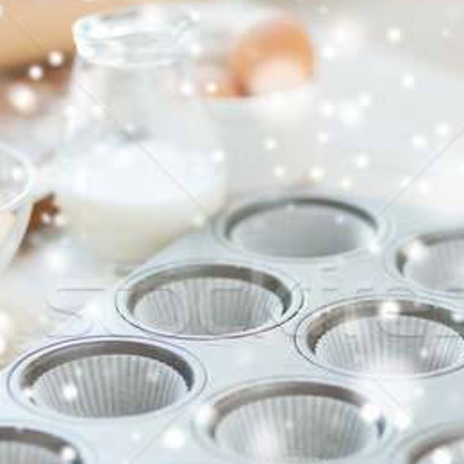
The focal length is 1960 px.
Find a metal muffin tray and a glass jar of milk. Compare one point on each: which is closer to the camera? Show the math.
Metal muffin tray: at (332, 429), depth: about 79.1 cm
Glass jar of milk: at (136, 134), depth: about 94.4 cm
Depths: 79.1 < 94.4
Closer: metal muffin tray
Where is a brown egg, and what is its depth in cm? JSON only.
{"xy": [272, 52], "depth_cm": 100.8}
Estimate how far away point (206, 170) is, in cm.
94.1
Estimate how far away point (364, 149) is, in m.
1.07
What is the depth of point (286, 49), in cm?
100.9
